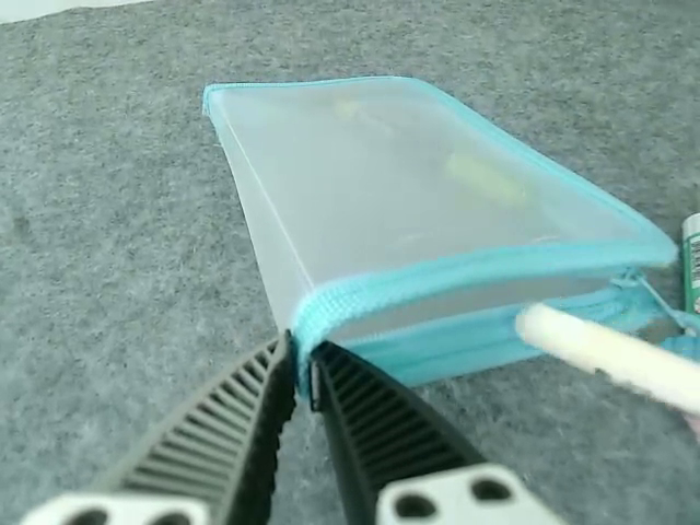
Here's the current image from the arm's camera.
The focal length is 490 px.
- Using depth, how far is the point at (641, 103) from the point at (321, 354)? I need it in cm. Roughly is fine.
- Approximately 22 centimeters.
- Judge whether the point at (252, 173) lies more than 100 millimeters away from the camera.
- Yes.
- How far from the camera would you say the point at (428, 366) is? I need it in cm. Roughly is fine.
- Approximately 17 centimeters.
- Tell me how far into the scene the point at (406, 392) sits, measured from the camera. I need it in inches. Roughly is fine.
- Approximately 4 inches.
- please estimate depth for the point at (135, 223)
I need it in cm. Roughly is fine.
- Approximately 23 centimeters.
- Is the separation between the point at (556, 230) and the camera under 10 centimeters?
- No.
